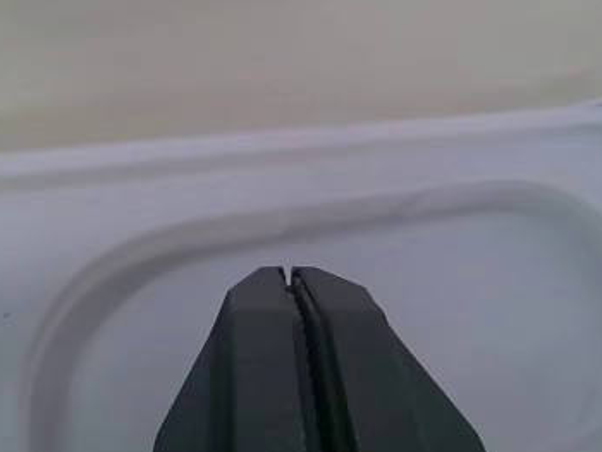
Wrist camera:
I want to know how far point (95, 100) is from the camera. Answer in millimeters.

roughly 136 millimeters

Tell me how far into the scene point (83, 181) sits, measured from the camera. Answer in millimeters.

roughly 109 millimeters

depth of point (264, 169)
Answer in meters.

roughly 0.122 meters

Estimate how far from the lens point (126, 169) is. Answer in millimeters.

roughly 114 millimeters

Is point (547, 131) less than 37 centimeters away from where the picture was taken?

yes

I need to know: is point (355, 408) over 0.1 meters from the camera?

no

